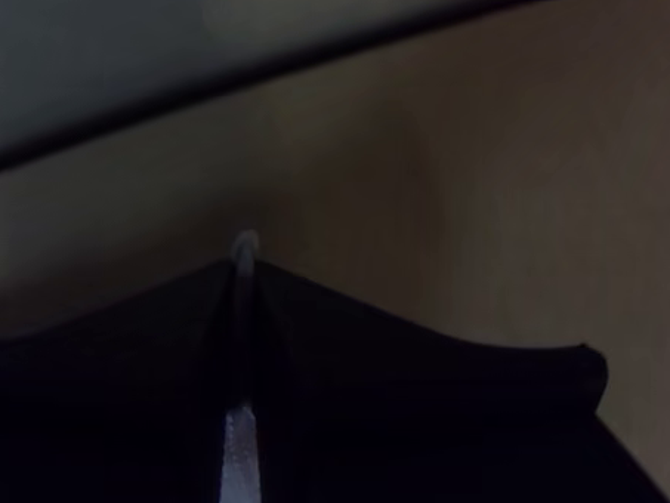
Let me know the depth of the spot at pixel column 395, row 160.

About 15 centimetres

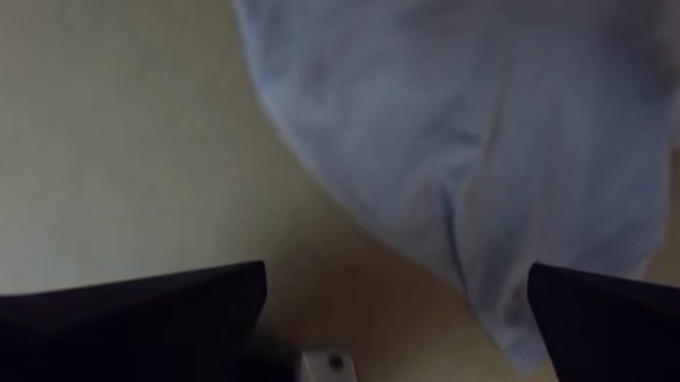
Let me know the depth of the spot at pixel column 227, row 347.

About 9 centimetres

